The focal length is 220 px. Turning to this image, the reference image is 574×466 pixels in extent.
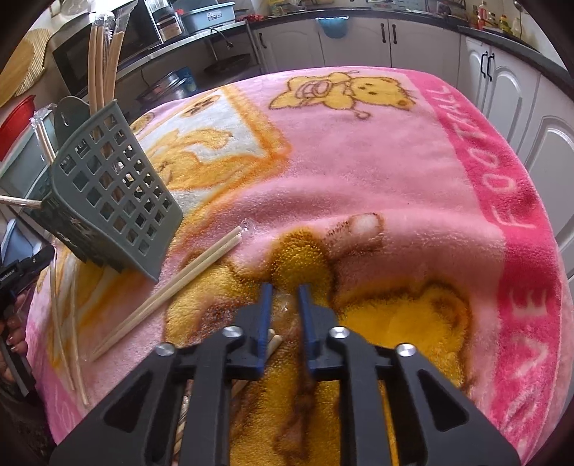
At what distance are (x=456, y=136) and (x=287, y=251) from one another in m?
0.22

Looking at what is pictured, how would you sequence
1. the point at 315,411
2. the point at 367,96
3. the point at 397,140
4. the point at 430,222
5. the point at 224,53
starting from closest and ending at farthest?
1. the point at 315,411
2. the point at 430,222
3. the point at 397,140
4. the point at 367,96
5. the point at 224,53

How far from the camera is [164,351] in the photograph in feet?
0.21

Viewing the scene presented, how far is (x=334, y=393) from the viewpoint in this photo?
0.09 metres

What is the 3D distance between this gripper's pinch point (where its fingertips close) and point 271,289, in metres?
0.02

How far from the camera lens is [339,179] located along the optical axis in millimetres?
162

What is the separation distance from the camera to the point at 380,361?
0.07 meters

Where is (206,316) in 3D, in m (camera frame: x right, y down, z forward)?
(-0.049, 0.050, 0.125)

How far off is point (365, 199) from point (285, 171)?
73 millimetres

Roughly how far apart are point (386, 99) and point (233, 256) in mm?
274

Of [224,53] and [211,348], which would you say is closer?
[211,348]

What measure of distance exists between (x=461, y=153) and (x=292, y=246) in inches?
7.56

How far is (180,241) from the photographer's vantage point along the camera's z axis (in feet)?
0.54

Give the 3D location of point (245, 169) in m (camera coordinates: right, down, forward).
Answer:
(-0.037, -0.062, 0.198)

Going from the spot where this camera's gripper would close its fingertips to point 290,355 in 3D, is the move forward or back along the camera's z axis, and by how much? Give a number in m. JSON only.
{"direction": "back", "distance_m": 0.024}

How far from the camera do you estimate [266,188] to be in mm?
169

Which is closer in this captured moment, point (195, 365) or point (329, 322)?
point (195, 365)

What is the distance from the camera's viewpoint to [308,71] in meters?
0.36

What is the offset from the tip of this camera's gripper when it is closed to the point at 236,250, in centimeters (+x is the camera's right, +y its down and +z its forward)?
(-3.4, -2.7, 1.8)

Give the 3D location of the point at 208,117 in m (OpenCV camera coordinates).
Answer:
(-0.126, -0.194, 0.308)

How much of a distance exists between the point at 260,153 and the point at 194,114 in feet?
0.82

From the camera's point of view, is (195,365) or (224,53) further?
(224,53)

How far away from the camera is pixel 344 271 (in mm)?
118

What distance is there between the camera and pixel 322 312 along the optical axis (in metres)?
0.09

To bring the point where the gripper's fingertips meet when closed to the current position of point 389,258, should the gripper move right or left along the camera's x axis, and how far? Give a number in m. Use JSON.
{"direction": "right", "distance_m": 0.057}

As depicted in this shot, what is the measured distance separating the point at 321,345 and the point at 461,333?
8.6 centimetres

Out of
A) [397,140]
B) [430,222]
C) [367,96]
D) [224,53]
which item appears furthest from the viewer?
[224,53]
